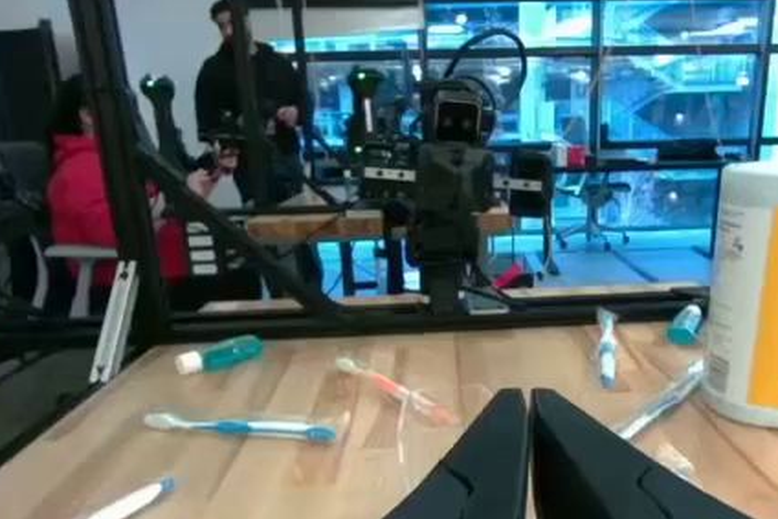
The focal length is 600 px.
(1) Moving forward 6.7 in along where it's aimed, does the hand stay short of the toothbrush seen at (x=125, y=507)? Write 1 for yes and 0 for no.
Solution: 1
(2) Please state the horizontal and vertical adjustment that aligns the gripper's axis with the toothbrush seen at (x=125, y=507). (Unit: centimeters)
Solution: Go 25.2 cm to the left and 20.7 cm down.
